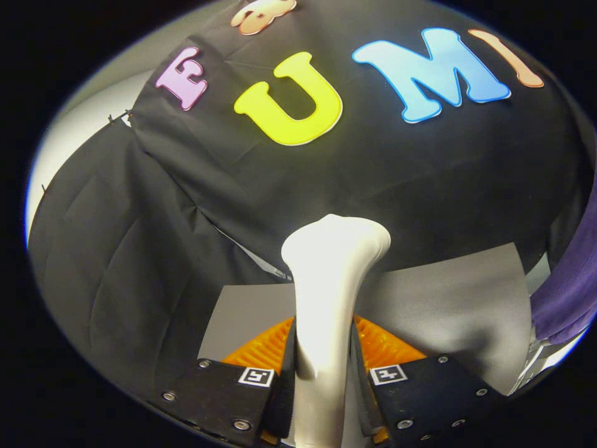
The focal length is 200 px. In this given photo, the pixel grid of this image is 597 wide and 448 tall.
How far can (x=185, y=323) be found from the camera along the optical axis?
2.335 ft

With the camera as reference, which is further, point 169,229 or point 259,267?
point 259,267

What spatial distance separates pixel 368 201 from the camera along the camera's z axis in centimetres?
61.6

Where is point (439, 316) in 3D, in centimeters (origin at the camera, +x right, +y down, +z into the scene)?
(13.1, 10.0, 13.9)

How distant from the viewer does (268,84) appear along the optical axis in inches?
18.06

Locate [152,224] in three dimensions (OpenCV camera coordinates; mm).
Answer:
(-627, -4, 703)

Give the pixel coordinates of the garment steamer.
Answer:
(327, 292)

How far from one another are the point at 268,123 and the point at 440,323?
26.14 inches

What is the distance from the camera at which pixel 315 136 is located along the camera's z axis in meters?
0.55

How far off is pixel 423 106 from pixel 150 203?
104.0 centimetres

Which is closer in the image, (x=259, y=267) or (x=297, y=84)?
(x=297, y=84)

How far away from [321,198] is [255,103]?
1.399 ft

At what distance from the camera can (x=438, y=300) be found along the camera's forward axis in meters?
0.15

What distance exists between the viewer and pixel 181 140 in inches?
25.58

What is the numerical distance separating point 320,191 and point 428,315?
1.866 feet

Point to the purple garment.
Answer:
[584,260]

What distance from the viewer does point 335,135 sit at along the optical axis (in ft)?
1.72

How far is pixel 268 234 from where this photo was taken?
2.841 ft

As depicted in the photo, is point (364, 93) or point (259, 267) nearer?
point (364, 93)
